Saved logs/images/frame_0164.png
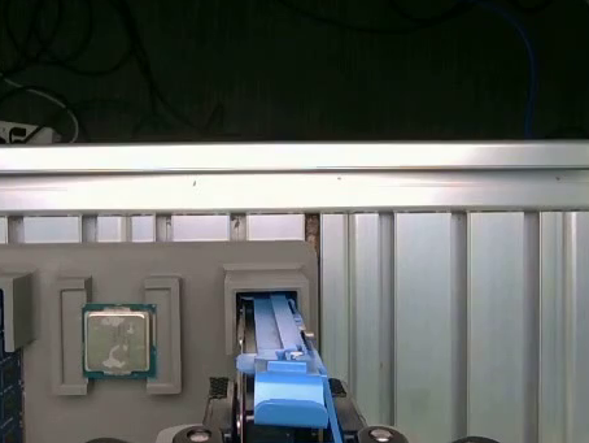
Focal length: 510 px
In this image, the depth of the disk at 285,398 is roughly 128 millimetres.
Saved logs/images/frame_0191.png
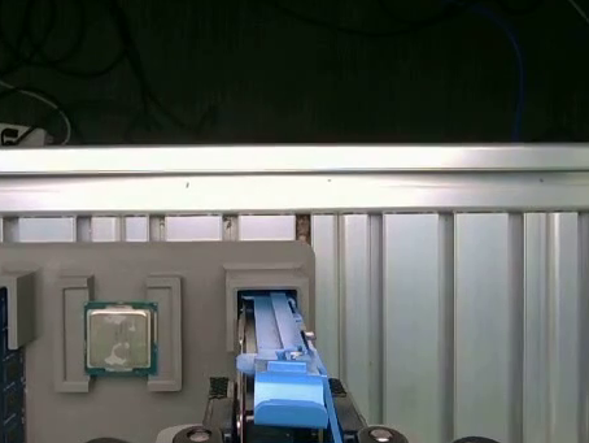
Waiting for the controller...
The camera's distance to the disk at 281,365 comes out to 147 millimetres.
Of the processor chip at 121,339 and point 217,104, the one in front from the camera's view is the processor chip at 121,339.
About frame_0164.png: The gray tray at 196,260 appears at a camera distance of 264 millimetres.
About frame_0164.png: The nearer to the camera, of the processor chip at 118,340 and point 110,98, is the processor chip at 118,340.
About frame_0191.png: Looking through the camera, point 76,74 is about 1052 millimetres away.
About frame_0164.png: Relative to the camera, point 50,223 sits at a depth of 263 millimetres.
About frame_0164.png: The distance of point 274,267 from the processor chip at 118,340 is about 85 millimetres.
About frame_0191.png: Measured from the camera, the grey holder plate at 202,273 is 272 millimetres away.
